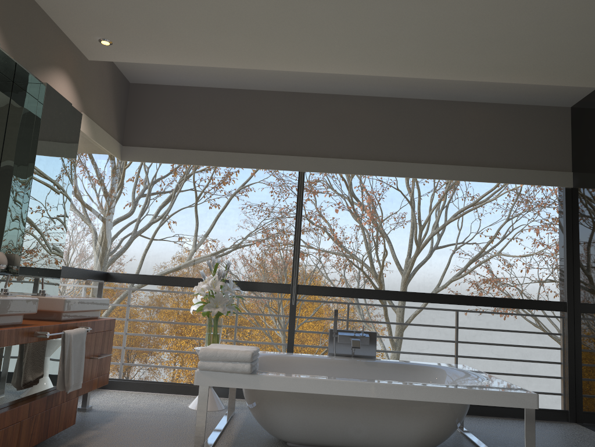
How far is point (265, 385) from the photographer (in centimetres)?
294

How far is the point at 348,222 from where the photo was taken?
6919 mm

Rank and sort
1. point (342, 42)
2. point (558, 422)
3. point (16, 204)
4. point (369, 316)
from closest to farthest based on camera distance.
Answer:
point (16, 204) → point (342, 42) → point (558, 422) → point (369, 316)

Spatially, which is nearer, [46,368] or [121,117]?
[46,368]

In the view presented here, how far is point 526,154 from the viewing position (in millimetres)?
5059

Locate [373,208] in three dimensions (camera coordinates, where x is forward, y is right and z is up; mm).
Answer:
(18235, 2704, 342)

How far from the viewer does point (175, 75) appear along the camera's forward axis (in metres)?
4.98

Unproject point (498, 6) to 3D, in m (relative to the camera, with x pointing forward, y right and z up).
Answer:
(3.15, 1.23, 1.29)

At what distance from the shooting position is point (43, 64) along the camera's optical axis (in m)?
3.57

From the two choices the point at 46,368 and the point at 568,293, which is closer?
the point at 46,368

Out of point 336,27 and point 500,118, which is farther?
point 500,118

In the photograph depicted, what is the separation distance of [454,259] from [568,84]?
3.03 meters

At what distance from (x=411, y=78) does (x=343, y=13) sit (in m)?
1.56

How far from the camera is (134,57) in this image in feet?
13.7

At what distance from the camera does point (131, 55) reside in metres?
4.14

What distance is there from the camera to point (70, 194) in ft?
13.3

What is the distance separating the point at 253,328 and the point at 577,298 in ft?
16.3

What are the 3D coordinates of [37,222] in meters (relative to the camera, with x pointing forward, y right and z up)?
(3.57, -1.80, -0.03)

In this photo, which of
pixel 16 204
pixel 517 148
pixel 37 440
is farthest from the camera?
pixel 517 148

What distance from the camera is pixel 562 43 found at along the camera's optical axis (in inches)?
139

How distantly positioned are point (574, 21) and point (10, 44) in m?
3.53

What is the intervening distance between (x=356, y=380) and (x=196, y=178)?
16.6ft

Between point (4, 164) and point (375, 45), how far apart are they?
8.89 ft
